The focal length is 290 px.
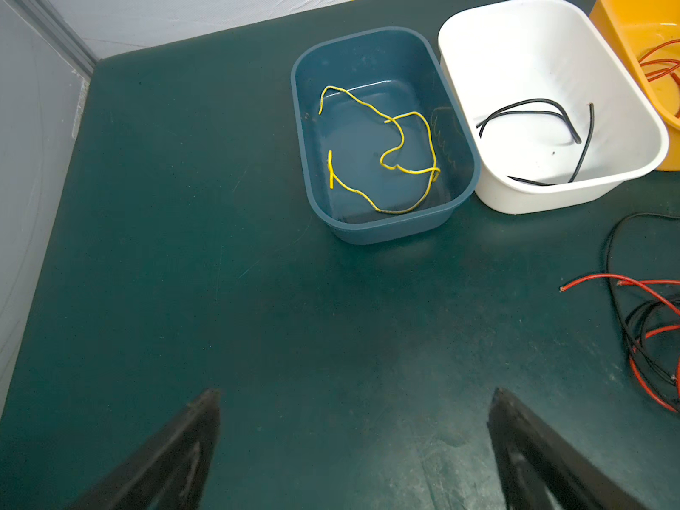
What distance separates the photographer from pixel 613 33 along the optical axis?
28.9 cm

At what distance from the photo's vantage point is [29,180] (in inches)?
16.02

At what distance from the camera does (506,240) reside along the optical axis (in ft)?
0.962

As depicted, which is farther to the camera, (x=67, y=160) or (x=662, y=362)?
(x=67, y=160)

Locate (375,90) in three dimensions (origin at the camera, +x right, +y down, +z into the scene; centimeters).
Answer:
(4.9, -21.1, 38.4)

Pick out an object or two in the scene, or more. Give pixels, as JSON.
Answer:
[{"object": "yellow cable", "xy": [392, 155]}]

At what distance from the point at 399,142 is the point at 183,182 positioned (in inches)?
11.29

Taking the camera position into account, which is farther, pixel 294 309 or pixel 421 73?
pixel 421 73

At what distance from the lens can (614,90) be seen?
10.83 inches

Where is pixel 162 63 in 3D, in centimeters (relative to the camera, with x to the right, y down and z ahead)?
(-29.8, -30.2, 48.4)

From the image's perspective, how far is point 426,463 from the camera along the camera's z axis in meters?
0.241

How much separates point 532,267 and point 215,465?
346mm

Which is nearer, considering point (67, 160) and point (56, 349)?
point (56, 349)

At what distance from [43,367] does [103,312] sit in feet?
0.244

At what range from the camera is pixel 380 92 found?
383 mm

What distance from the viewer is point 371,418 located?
0.258 metres

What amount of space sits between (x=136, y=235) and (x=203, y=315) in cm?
14.4

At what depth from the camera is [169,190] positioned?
0.385 m
